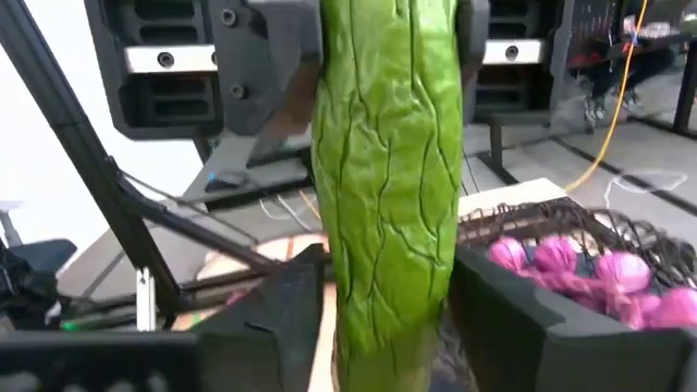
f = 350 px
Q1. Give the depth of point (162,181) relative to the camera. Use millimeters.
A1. It's roughly 3317 millimeters from the lens.

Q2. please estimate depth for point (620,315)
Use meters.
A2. Approximately 0.349 meters.

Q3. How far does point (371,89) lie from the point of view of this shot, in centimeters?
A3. 7.7 centimeters or so.

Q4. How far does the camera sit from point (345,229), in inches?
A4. Somewhere near 3.4 inches.

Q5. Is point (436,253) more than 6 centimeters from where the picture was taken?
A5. Yep

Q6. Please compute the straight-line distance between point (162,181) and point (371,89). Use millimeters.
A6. The distance is about 3720 millimeters.

